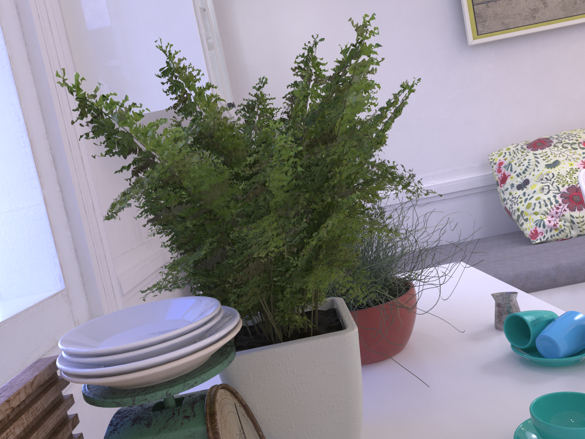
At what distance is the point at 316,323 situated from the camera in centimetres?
61

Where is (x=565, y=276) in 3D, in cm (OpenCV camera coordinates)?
(96, 20, 178)

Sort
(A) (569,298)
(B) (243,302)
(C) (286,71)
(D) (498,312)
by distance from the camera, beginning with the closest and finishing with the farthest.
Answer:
(B) (243,302), (D) (498,312), (A) (569,298), (C) (286,71)

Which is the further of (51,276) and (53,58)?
(53,58)

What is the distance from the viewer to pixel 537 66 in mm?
2478

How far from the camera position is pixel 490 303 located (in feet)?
3.53

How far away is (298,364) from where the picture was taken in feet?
1.81

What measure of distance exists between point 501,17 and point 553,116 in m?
0.55

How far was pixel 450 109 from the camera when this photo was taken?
2.49 meters

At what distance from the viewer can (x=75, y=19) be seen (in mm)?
1501

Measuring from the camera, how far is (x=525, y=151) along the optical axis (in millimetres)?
2289

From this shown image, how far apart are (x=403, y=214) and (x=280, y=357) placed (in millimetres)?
2064

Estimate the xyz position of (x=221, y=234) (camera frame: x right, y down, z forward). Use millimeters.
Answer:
(-75, 15, 537)

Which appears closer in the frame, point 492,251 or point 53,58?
point 53,58

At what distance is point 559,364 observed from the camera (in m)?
0.74

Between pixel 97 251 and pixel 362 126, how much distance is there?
1.12 m

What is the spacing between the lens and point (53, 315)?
3.84 ft

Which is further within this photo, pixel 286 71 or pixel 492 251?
pixel 286 71

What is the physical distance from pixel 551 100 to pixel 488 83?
322mm

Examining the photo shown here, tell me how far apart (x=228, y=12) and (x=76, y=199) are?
1.46m

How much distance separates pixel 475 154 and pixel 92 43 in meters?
1.82

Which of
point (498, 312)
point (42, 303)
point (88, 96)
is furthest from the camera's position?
point (42, 303)

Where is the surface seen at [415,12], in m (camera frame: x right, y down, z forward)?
(0.59, -1.00, 2.44)
